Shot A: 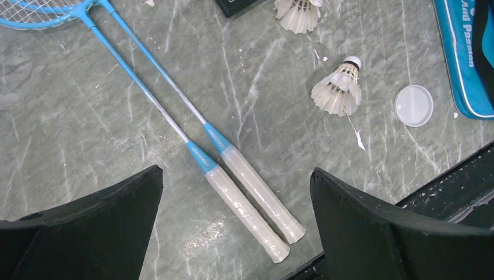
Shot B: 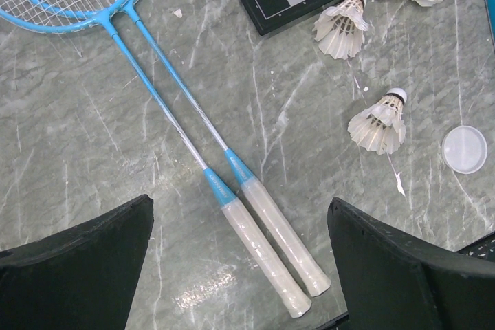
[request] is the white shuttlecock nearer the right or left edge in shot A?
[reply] right
